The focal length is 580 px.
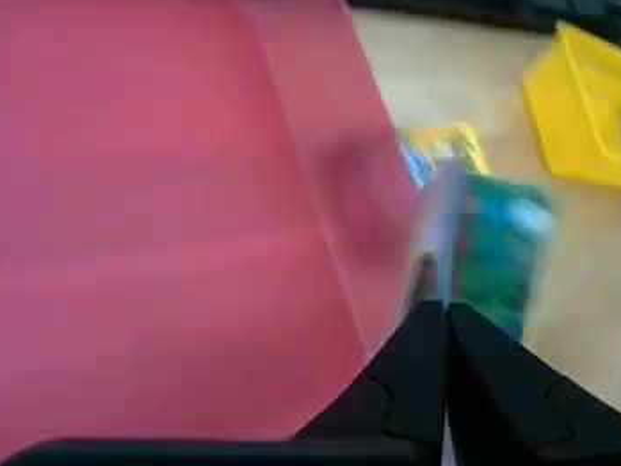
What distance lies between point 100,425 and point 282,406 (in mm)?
75

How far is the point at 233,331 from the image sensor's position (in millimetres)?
267

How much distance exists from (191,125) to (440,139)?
5.81 inches

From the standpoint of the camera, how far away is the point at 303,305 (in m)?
0.288

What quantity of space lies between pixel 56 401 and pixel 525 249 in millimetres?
189

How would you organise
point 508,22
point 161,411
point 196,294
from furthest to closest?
point 508,22 → point 196,294 → point 161,411

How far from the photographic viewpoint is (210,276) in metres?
0.271

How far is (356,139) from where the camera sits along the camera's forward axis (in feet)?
0.923

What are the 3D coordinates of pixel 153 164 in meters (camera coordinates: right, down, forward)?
(-0.071, -0.032, 0.278)

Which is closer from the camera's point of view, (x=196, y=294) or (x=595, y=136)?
(x=196, y=294)

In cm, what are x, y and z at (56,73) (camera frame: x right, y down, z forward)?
(-11.2, -7.1, 27.1)

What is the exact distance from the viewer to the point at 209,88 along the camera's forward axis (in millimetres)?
307

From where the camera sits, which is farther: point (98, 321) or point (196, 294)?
point (196, 294)

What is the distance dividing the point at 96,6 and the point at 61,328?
0.158m

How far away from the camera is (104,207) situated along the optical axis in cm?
26.0

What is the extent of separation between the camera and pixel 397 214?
262 mm

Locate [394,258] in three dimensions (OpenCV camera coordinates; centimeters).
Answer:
(4.0, 1.2, 26.7)

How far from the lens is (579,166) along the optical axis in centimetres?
41.5

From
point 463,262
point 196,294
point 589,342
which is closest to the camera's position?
point 463,262

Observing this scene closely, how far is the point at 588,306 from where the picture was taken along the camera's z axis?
15.64 inches

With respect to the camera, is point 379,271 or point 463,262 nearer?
point 463,262

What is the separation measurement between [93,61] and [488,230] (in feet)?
0.776

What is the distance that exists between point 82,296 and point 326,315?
0.111 meters
